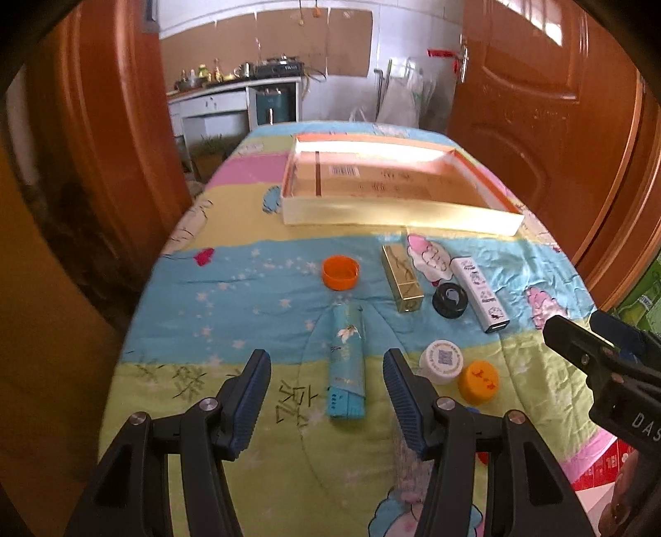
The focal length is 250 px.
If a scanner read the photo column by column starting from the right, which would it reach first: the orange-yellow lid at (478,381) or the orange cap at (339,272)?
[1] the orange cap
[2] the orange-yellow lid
2
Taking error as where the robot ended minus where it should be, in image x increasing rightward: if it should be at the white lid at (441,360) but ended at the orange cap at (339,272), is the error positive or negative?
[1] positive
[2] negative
2
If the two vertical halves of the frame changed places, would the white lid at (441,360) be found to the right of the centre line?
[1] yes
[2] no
2
